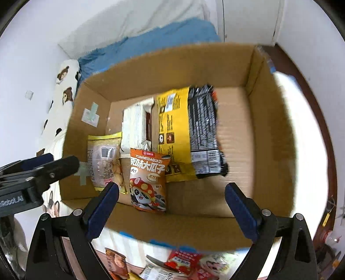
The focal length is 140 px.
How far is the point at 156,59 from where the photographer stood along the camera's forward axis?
0.631 ft

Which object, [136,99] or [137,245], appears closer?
[137,245]

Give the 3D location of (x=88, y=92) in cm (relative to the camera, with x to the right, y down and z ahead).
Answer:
(-18.9, -10.9, 25.2)

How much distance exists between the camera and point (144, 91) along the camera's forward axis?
0.28 metres

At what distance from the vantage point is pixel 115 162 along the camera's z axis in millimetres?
244

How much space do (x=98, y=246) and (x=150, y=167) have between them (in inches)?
9.74

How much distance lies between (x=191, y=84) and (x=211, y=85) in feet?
0.13

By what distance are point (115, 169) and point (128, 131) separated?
7.8cm

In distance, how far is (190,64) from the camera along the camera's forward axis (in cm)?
19.8

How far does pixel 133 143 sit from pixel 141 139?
0.02 metres

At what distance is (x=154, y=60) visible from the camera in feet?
0.64

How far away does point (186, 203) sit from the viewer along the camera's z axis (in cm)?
20.9

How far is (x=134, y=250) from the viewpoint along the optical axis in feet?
0.65

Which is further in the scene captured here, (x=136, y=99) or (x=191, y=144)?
(x=136, y=99)

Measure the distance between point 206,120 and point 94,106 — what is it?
245mm

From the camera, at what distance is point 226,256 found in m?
0.16

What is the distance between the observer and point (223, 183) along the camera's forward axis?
7.95 inches

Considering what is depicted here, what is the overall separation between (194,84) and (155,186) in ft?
0.65

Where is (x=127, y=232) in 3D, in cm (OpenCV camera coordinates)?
(-5.1, 10.6, 12.3)

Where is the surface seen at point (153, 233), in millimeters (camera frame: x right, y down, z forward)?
(-23, 110, 130)
